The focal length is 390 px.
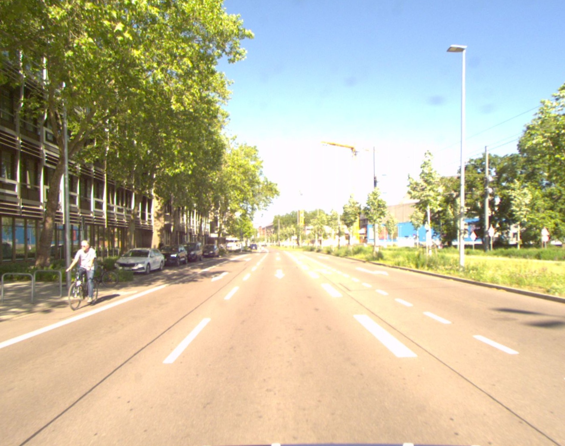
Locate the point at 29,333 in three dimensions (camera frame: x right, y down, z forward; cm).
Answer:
(-518, 228, 779)

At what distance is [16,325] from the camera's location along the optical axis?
8.73 m

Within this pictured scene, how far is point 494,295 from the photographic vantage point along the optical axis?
36.0 ft

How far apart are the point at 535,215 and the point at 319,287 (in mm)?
45319

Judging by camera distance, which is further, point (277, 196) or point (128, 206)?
point (277, 196)

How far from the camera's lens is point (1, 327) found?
8611 millimetres

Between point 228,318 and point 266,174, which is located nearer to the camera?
point 228,318

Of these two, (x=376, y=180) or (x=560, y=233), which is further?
(x=560, y=233)

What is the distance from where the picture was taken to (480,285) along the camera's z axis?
12.2 m

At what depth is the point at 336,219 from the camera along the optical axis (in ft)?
170

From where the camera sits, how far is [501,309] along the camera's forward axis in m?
8.92

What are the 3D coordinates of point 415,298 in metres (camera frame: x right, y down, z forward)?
(3.75, 2.14, 10.96)

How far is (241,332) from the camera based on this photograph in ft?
23.9

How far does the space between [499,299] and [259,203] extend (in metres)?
49.3

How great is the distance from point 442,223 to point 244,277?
6065cm

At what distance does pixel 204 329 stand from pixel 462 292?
8059 mm

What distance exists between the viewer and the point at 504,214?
63401mm

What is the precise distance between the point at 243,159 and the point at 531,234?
131 ft

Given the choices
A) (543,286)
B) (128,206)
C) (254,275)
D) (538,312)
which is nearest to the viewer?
(538,312)

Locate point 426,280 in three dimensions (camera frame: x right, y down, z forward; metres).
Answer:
(5.55, 2.27, 15.10)

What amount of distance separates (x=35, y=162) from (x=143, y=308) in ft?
73.6

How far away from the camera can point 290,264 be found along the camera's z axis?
28.6 metres

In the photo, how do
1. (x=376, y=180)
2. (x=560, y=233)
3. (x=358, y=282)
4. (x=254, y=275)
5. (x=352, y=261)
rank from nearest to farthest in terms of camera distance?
(x=358, y=282), (x=254, y=275), (x=352, y=261), (x=376, y=180), (x=560, y=233)
